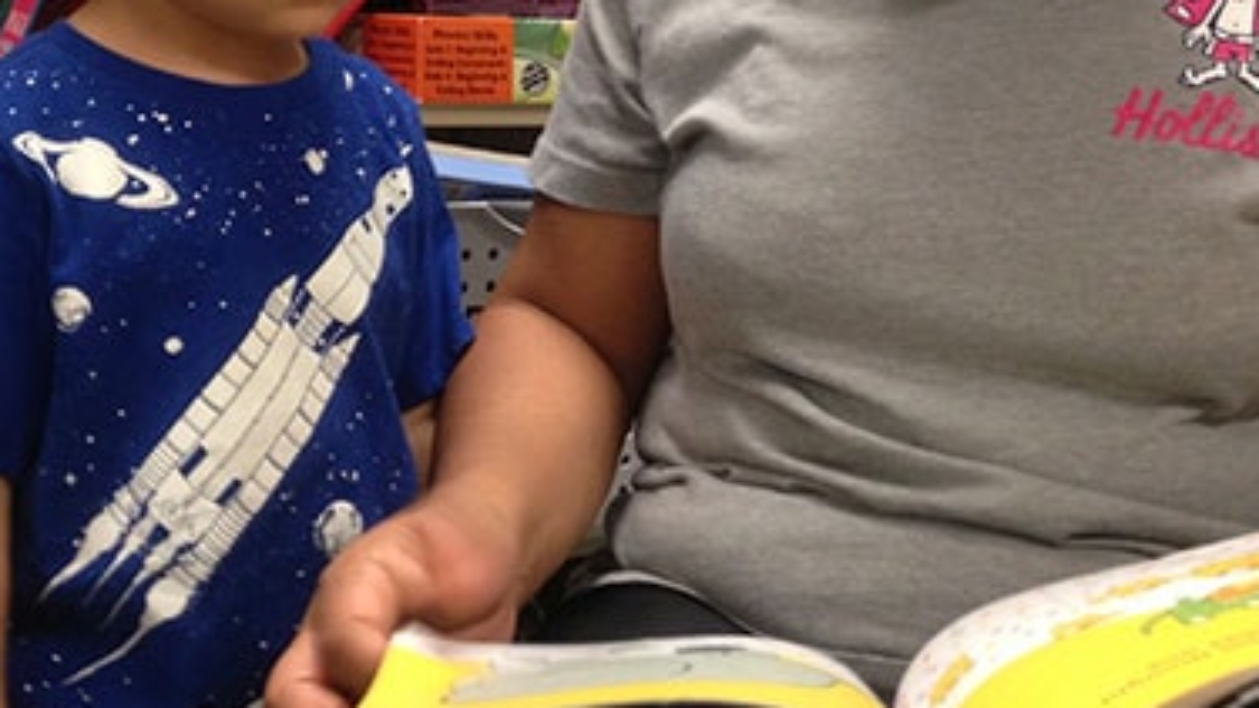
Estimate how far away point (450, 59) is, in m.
1.659
